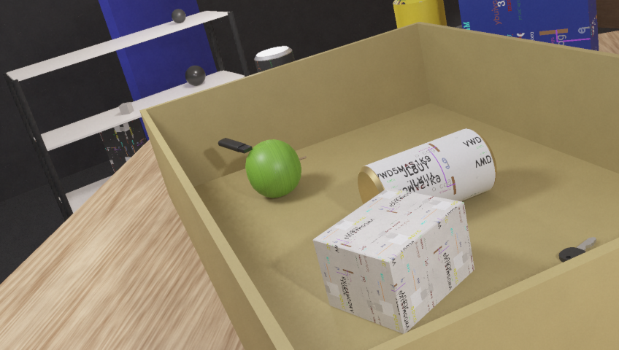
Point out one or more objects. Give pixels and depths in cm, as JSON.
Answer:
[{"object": "box", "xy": [395, 257], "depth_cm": 46.7}, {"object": "key", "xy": [576, 250], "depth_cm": 52.8}]

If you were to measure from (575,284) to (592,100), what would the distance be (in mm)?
366

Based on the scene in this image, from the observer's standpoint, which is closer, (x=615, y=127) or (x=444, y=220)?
(x=444, y=220)

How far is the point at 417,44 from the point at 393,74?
53mm

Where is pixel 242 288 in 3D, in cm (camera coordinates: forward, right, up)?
(37.2, -3.8, -6.4)

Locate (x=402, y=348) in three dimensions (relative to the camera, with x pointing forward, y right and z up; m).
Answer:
(0.295, 0.042, -0.078)

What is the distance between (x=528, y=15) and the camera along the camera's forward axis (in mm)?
852

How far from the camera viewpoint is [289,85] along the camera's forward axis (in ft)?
2.852

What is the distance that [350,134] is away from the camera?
2.983ft

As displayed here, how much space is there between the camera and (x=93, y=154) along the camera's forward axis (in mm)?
4012

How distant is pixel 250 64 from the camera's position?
4393mm

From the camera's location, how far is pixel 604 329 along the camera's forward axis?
0.338 m

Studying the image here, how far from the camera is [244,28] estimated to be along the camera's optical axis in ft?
14.154

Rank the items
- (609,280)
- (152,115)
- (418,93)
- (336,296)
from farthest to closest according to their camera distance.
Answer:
(418,93) → (152,115) → (336,296) → (609,280)

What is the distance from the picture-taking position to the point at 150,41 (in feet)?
8.253

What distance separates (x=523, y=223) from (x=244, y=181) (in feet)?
1.225

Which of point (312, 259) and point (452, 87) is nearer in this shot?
point (312, 259)

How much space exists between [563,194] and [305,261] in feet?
0.829
